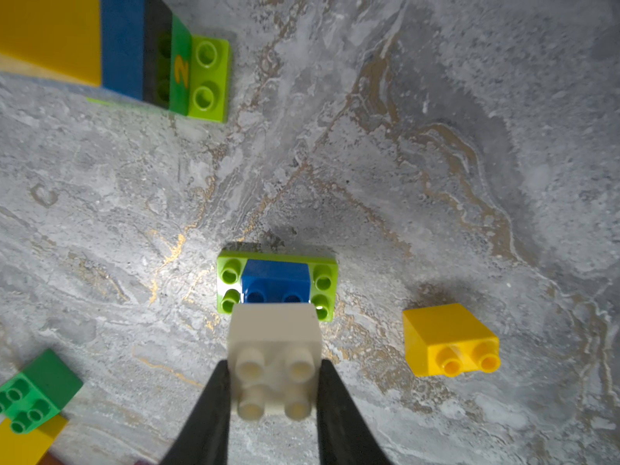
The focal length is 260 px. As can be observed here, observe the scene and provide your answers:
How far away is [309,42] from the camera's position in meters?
0.118

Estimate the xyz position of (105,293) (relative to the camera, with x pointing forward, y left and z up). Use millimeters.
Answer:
(140, 121, -34)

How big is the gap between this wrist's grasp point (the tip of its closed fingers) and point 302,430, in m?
0.110

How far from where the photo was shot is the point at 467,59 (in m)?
0.127

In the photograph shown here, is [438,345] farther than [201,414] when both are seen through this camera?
Yes

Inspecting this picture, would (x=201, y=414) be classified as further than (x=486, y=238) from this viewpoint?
No

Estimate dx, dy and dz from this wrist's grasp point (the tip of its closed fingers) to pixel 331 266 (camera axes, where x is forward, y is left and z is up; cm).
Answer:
(4.3, -2.2, 3.3)

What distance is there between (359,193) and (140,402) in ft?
0.613

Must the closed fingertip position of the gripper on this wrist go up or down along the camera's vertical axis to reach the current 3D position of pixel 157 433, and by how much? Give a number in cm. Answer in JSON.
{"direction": "down", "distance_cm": 8.0}

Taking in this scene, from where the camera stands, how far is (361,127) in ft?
0.426

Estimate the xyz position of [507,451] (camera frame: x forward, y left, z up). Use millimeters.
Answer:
(192, -127, -133)

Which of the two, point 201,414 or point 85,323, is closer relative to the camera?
point 201,414

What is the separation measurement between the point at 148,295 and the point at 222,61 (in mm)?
124

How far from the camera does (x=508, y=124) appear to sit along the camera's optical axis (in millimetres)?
136

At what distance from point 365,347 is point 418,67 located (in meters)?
0.141

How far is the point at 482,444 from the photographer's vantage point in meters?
0.189

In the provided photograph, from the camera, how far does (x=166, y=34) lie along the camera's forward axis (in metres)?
0.085

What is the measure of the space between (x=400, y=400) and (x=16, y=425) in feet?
0.765

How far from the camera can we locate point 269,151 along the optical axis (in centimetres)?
12.9

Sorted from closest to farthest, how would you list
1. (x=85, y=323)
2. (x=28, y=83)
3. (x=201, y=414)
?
1. (x=201, y=414)
2. (x=28, y=83)
3. (x=85, y=323)

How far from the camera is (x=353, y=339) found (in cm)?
16.1

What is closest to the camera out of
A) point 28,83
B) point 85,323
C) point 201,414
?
point 201,414

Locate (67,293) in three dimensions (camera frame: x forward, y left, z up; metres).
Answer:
(0.138, 0.145, -0.034)

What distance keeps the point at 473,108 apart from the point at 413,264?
0.248 ft

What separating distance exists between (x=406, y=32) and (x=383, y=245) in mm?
94

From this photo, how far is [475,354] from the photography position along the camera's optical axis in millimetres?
133

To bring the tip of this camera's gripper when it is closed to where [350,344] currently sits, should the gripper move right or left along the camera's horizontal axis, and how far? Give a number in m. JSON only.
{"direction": "right", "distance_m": 0.035}
